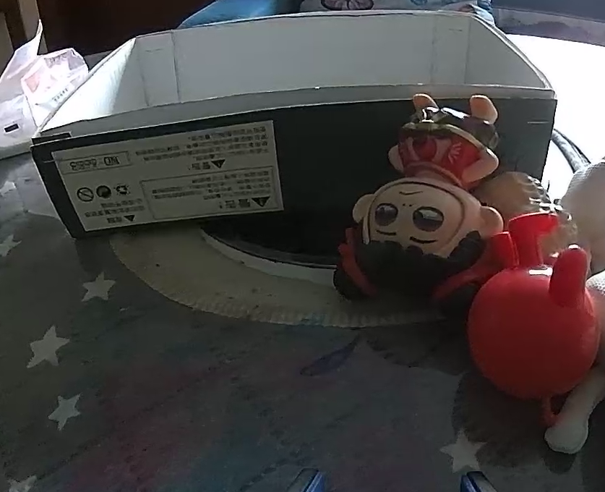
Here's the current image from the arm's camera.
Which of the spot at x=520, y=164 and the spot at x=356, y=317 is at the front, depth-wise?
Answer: The spot at x=356, y=317
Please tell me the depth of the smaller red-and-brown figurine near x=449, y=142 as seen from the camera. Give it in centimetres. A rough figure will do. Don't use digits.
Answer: Twenty-two centimetres
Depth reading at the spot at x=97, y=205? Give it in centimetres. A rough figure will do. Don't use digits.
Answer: Twenty-nine centimetres
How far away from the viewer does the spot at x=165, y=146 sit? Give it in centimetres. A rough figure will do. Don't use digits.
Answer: Twenty-seven centimetres
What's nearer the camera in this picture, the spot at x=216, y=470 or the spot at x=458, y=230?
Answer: The spot at x=216, y=470
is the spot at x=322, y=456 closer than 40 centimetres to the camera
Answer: Yes
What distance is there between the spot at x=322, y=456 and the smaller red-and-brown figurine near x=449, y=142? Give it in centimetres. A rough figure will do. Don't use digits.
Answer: Fourteen centimetres
